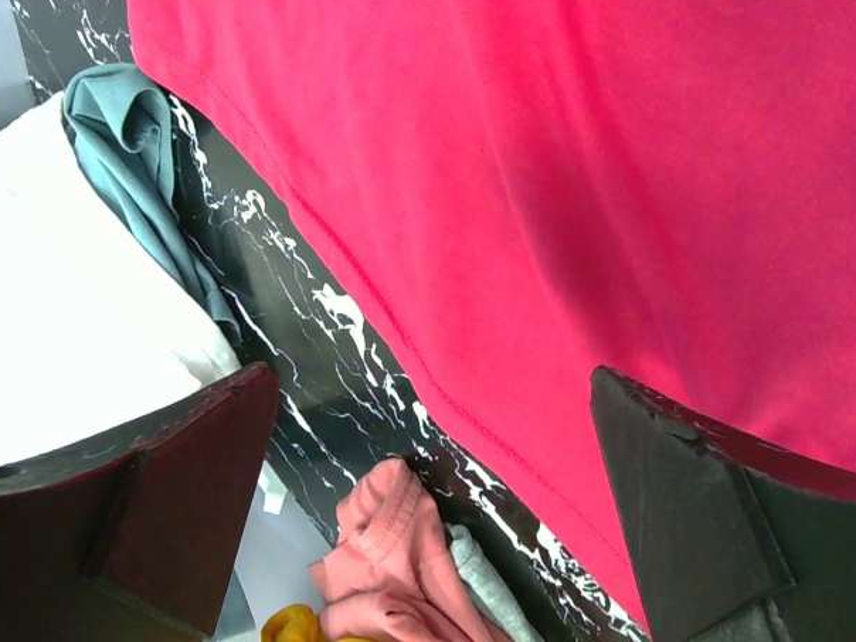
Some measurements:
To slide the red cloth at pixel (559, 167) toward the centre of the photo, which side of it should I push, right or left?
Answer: right
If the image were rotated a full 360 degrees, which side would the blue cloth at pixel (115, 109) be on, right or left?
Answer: left
